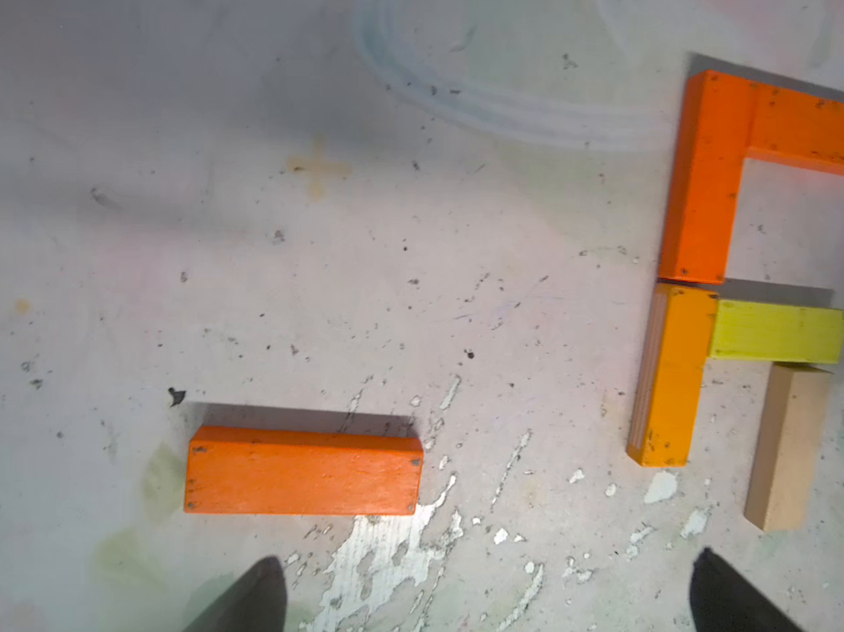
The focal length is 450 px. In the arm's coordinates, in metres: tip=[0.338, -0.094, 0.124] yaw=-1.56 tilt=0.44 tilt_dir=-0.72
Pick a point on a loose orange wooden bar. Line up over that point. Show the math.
Loose orange wooden bar: at (303, 470)
Where the gripper would land: (413, 392)
Offset right in the picture ≈ -0.047 m
Offset up in the picture ≈ -0.021 m
Picture right, in the arm's axes = (cos(yaw), sin(yaw)) = (cos(-1.56), sin(-1.56)) = (0.011, -1.000)
Picture up, in the arm's axes = (-sin(yaw), cos(yaw)) = (1.000, 0.011)
Move = offset right × picture right + offset up × picture up = -0.047 × (0.011, -1.000) + (-0.021) × (1.000, 0.011) = (-0.022, 0.047) m
Target = tip + move = (0.338, -0.094) + (-0.022, 0.047) = (0.316, -0.047) m
Distance to move = √((-0.022)² + 0.047²) = 0.052 m
Lined up to begin with (within 0.02 m)? 0.052 ≥ 0.02, so no
